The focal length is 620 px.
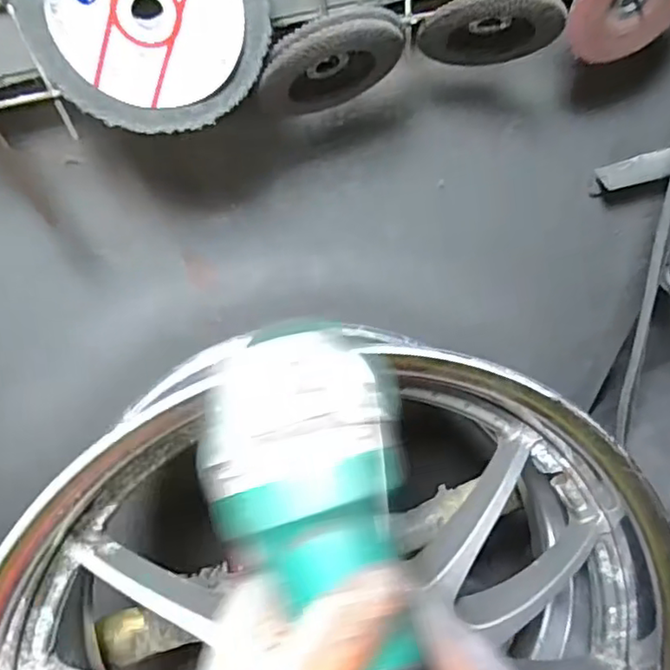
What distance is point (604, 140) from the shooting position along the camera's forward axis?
1.894 feet

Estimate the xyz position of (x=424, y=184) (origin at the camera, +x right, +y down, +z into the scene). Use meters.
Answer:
(0.083, -0.137, 0.565)

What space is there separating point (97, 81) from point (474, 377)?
0.865 ft

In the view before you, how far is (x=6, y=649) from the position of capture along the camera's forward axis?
0.38 meters

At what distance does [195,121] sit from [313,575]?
0.26 metres

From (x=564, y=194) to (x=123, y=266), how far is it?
1.406 feet

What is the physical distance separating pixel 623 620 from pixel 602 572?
4.2cm

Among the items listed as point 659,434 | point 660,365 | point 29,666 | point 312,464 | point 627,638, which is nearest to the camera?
point 312,464

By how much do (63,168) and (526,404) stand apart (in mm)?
360

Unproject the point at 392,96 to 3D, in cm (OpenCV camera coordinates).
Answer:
(4.5, -18.1, 47.7)

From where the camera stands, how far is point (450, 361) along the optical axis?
0.36m

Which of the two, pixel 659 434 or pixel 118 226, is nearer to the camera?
pixel 118 226

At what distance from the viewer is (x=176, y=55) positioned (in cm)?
34.3

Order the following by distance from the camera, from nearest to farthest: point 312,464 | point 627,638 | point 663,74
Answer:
point 312,464, point 627,638, point 663,74

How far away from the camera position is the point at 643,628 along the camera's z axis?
0.45 metres

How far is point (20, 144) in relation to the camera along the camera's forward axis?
43.2 centimetres

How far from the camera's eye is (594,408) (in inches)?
36.62

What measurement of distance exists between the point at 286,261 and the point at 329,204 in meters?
0.07

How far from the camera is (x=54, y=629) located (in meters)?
0.40

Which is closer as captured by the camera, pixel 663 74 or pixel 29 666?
pixel 29 666

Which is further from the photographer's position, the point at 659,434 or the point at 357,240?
the point at 659,434

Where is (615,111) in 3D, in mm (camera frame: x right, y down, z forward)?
(259, -205, 555)

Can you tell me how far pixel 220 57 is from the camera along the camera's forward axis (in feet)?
1.14
